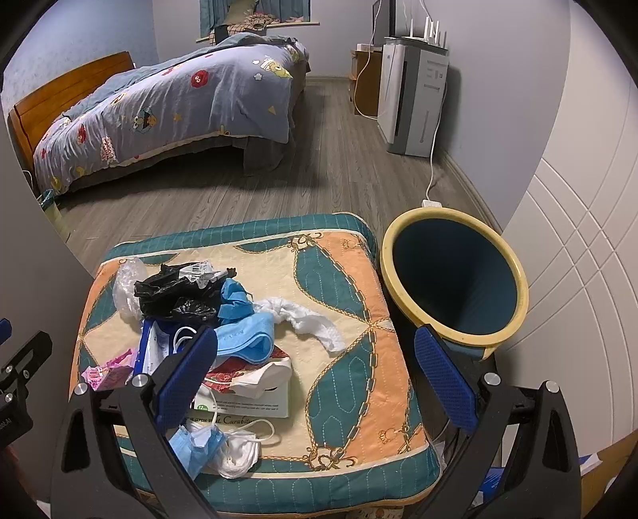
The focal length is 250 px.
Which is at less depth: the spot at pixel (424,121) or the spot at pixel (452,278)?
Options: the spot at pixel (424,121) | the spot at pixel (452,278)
the spot at pixel (452,278)
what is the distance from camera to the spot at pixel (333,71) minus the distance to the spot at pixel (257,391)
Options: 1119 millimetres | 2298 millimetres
2298 millimetres
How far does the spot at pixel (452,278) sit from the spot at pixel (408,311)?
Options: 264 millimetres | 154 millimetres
264 millimetres
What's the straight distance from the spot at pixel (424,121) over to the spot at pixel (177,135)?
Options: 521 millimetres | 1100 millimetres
1100 millimetres
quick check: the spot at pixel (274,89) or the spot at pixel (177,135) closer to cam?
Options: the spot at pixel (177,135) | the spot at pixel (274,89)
the spot at pixel (274,89)
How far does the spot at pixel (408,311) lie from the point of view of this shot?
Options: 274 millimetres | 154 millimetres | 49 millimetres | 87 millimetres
274 millimetres
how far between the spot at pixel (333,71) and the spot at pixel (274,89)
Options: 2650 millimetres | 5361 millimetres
2650 millimetres
